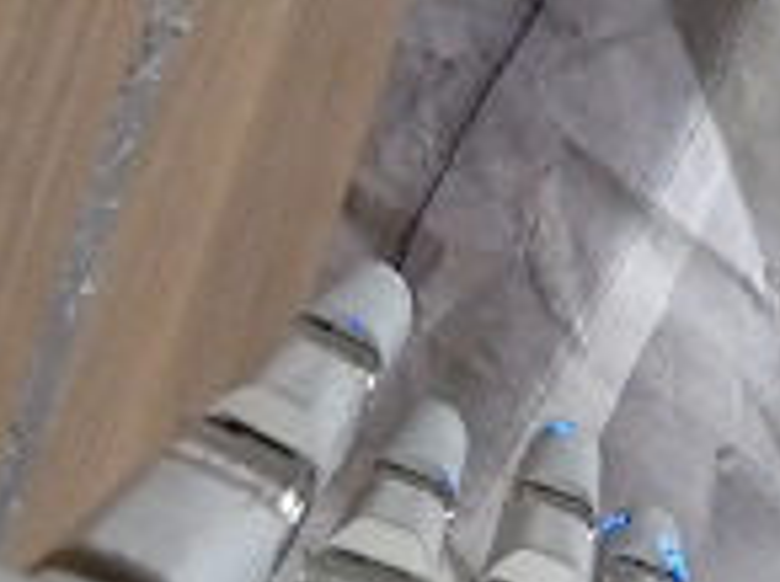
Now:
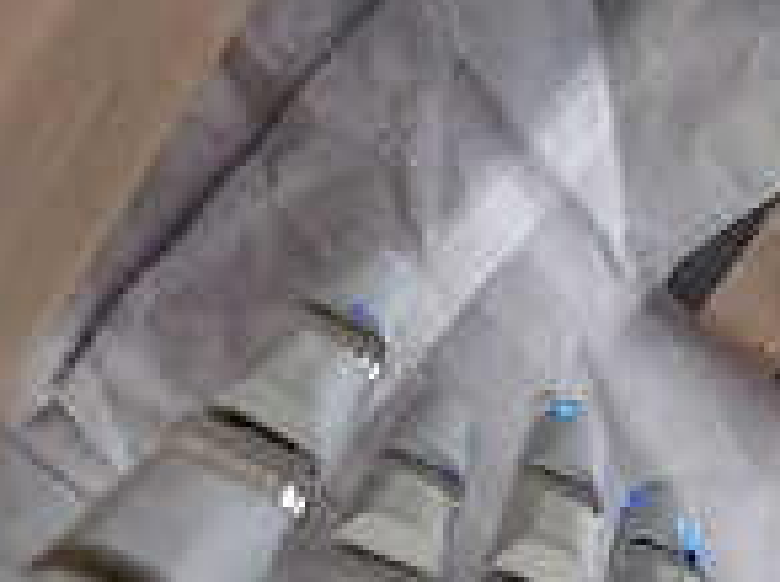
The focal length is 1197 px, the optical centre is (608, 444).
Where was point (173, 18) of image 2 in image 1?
[300, 190]
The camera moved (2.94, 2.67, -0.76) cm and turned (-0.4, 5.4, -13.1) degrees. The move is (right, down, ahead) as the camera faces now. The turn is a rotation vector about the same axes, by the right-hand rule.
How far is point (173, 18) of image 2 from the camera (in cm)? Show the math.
In image 1: (300, 190)
Lens distortion: small, but non-square pixels can throw off triangulation
Estimated depth ~ 45.1 cm
